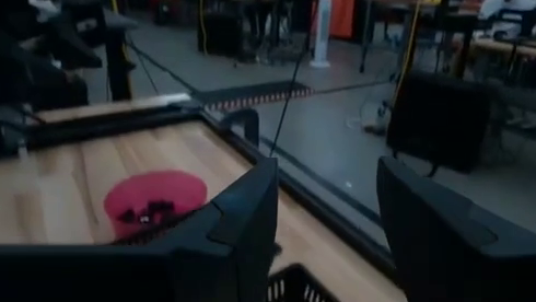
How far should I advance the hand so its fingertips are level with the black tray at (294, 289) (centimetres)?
15.6 centimetres.

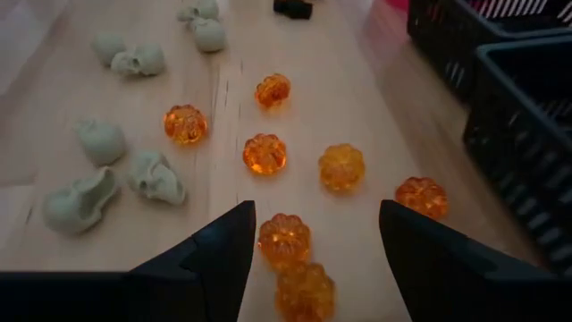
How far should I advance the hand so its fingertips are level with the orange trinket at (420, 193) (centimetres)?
3.0 centimetres.

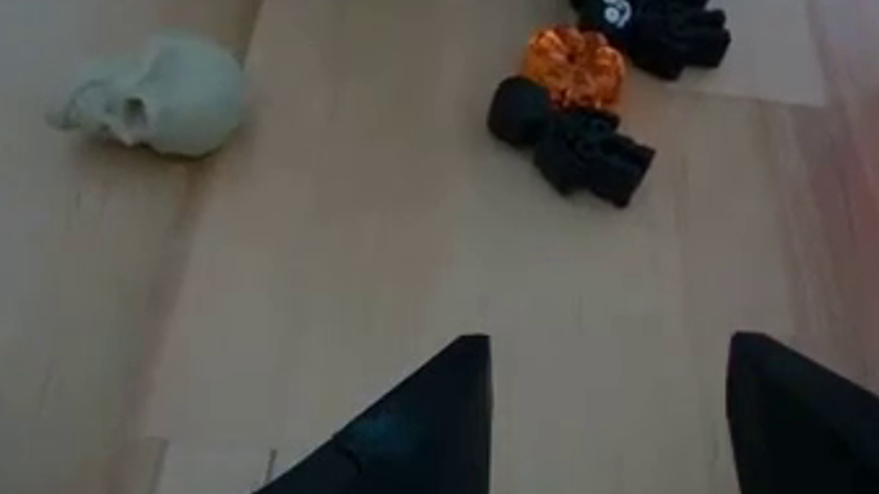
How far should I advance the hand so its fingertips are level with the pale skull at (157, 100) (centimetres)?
5.3 centimetres.

